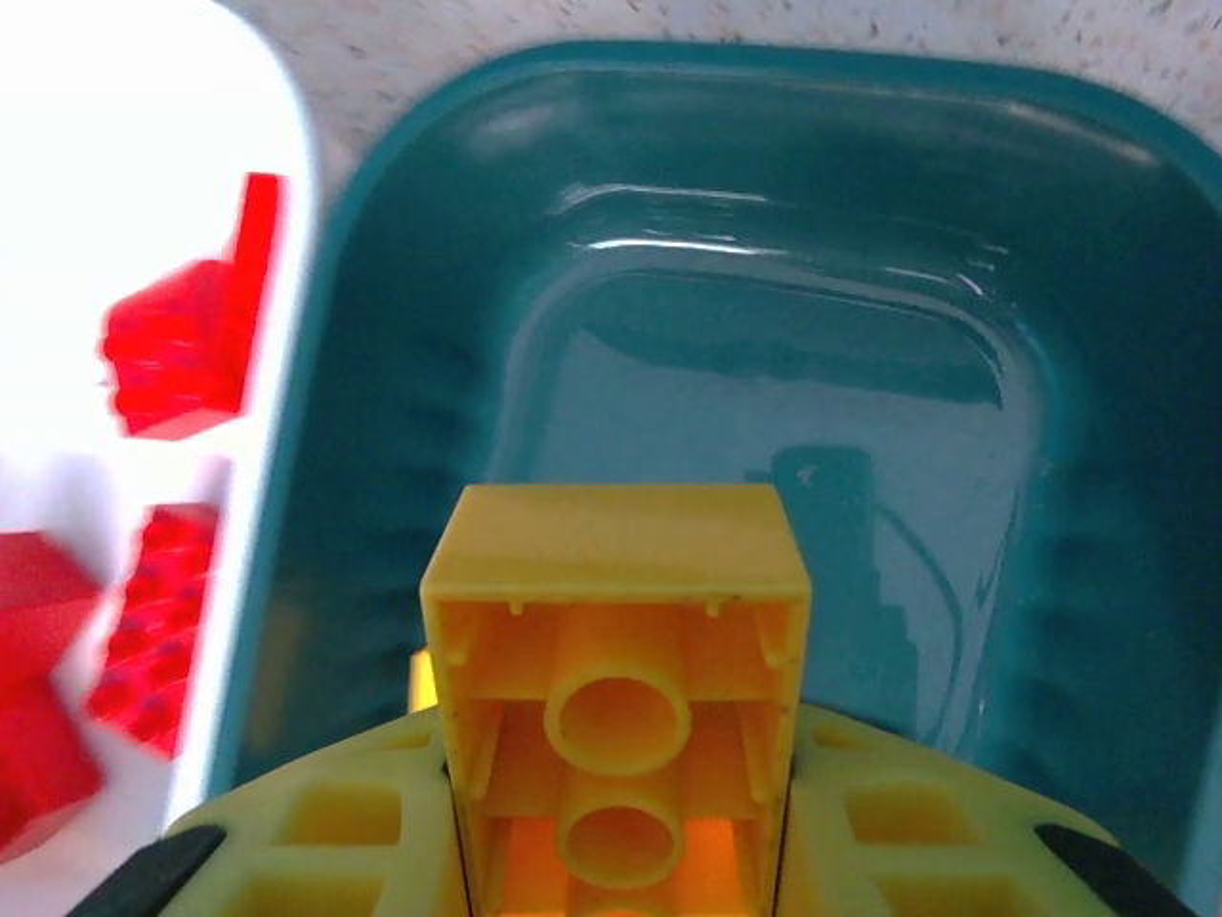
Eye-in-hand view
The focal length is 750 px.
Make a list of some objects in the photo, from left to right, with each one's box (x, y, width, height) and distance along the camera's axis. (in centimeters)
1. red toy brick: [0, 531, 99, 166], 21.8 cm
2. red toy brick: [0, 676, 103, 188], 22.1 cm
3. white plastic tray: [0, 0, 319, 917], 23.1 cm
4. red toy brick: [86, 504, 132, 254], 20.3 cm
5. red toy brick: [101, 174, 182, 265], 20.3 cm
6. teal plastic tray: [212, 44, 1010, 871], 17.0 cm

